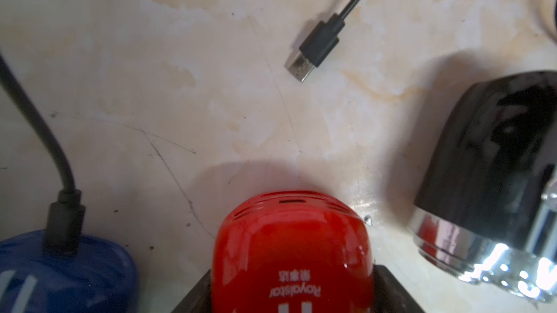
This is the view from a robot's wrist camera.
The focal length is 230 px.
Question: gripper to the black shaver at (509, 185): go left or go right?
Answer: Right.

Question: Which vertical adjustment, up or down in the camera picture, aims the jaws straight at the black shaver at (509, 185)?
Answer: Up.

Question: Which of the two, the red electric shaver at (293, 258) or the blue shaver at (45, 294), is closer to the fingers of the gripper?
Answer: The red electric shaver.

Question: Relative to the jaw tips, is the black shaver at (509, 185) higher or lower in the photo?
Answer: Higher.

